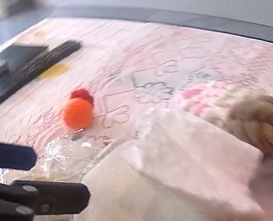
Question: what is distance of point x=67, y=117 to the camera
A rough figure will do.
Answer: around 41 centimetres

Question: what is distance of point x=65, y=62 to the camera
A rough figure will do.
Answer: around 61 centimetres

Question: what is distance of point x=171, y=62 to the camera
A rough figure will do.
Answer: around 54 centimetres

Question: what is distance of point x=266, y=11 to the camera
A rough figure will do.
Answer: around 160 centimetres

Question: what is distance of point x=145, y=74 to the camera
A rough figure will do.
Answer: around 52 centimetres

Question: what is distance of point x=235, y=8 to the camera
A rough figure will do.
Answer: around 170 centimetres

